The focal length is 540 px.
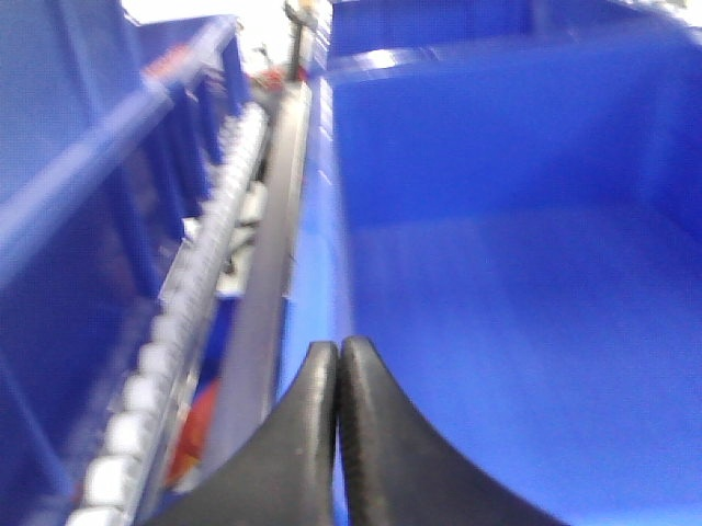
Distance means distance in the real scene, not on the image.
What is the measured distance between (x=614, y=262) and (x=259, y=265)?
299 millimetres

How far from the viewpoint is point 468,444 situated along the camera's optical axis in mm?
326

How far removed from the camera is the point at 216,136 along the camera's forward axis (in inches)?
29.11

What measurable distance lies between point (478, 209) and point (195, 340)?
29.6 cm

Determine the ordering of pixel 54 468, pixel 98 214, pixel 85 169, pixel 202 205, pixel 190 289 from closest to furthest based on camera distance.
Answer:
pixel 54 468 < pixel 85 169 < pixel 98 214 < pixel 190 289 < pixel 202 205

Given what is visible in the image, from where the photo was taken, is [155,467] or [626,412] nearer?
[626,412]

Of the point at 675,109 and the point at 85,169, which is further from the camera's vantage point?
the point at 675,109

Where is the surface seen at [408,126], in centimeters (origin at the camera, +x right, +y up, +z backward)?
(6.0, 10.4, -48.9)

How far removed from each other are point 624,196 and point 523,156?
0.111 meters

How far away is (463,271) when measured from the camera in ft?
1.558

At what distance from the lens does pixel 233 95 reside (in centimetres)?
89.5

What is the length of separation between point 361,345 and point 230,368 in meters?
0.274

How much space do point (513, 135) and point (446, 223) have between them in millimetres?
105

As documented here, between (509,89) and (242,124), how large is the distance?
53.5cm

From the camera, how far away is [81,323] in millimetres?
379

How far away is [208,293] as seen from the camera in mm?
548

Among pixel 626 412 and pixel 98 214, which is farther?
pixel 98 214

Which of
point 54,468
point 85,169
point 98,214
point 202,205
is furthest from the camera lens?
point 202,205

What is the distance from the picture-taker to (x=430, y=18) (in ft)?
2.985

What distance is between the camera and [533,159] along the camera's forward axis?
507 mm

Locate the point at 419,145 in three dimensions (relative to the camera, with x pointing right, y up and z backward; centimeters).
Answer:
(7.2, 8.9, -49.8)

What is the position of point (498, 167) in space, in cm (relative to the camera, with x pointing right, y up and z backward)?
(14.7, 7.1, -51.1)

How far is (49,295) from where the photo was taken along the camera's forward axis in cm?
34.6
